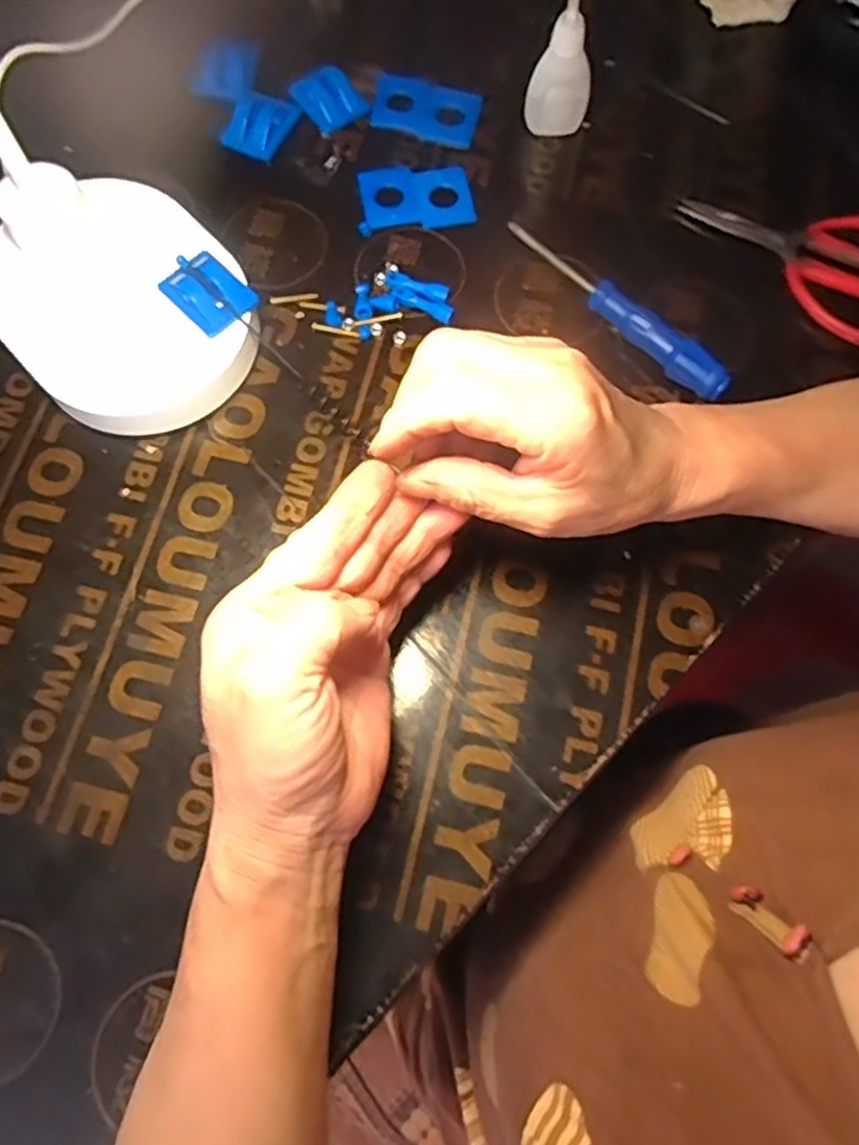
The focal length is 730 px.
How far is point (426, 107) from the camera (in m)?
0.453
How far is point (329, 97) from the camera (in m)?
0.445
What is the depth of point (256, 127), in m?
0.442
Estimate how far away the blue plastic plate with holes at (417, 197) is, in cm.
43.0
